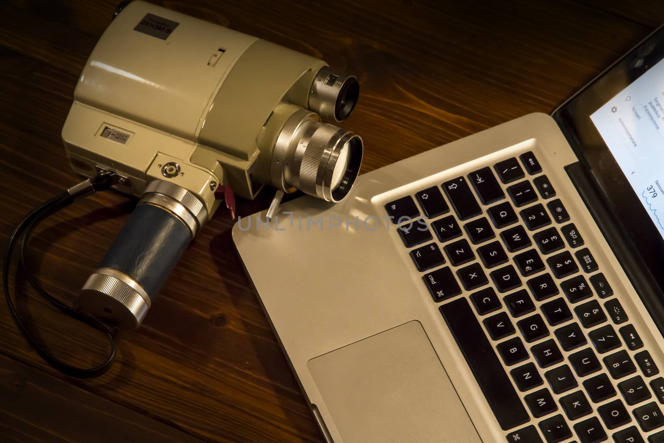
Looking at the black keyboard key at (484, 364) and the surface at (607, 49), the camera sits closer to the black keyboard key at (484, 364).
From the lens, the knurled focus ring is about 23.2 in away.
When the camera lens at (316, 157) and the surface at (404, 102) are compared by distance to the camera, the closer is the camera lens at (316, 157).
The camera is separated from the surface at (209, 108) by 23.3 in.
distance from the black keyboard key at (484, 364) to the camera lens at (316, 157) is roughly 6.6 in
Measured in 3D, the distance from the surface at (209, 108) to the knurled focus ring at (315, 159) is 3.0 in.
The Euclidean distance from the surface at (314, 74) to the surface at (607, 49) measures 9.5 in.
